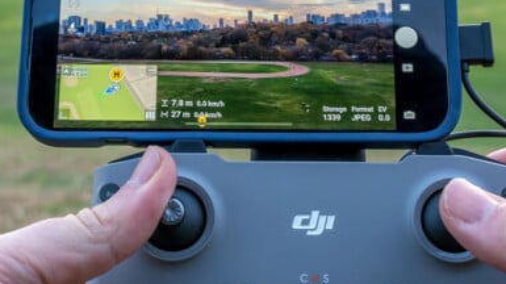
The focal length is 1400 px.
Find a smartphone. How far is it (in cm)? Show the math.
Location: (239, 41)
Edge pixels: (23, 41), (456, 41)
Apparent span = 456 - 23 = 433 px
True span: about 15.4 cm
Depth = focal length * true span / apparent span = 1400 * 15.4 / 433 = 49.8 cm
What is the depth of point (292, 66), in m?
0.50
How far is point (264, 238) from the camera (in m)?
0.47
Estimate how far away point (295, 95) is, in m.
0.50
